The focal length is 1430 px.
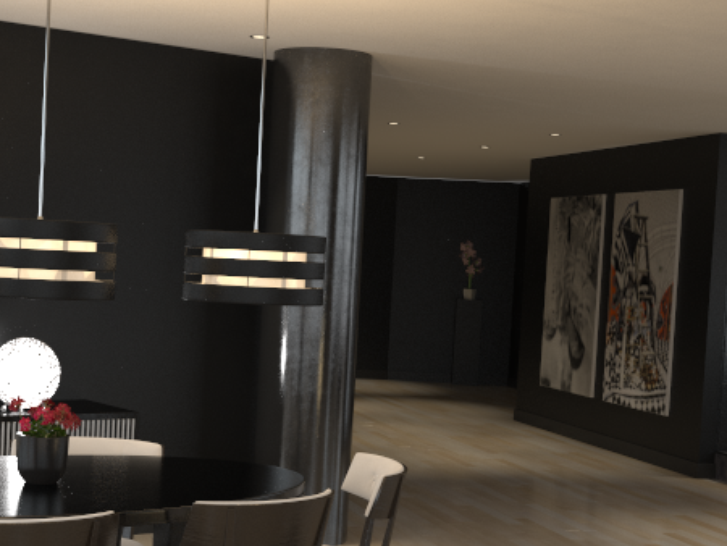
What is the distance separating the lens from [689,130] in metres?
11.4

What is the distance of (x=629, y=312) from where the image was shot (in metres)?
12.7

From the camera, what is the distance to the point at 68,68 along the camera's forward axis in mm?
7529

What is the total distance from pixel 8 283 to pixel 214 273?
2.78 feet

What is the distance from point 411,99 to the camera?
10.1 m

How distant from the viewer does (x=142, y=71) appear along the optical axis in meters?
7.81

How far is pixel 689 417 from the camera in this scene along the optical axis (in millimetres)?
11663

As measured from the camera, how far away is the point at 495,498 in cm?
990

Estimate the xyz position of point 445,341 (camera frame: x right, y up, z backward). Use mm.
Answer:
(1091, -932, -19353)

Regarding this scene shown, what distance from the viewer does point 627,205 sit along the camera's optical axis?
1282 cm

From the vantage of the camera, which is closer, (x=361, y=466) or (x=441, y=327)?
(x=361, y=466)

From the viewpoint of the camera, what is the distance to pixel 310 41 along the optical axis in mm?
7585

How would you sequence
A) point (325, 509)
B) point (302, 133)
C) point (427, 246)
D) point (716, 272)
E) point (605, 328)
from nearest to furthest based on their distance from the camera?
point (325, 509), point (302, 133), point (716, 272), point (605, 328), point (427, 246)

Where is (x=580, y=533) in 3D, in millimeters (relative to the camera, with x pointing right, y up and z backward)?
(1318, -1592, -8751)

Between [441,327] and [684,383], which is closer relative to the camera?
[684,383]

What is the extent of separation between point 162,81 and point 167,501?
3.74 m

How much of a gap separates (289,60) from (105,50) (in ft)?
3.29

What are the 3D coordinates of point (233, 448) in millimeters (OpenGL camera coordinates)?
(-761, -1026, -8277)

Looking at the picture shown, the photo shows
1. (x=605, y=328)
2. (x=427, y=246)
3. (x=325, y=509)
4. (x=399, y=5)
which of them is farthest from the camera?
(x=427, y=246)

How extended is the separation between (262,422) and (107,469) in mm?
2700

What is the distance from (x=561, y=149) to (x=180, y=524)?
9.16 m

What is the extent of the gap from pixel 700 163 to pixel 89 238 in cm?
795

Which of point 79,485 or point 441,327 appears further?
point 441,327
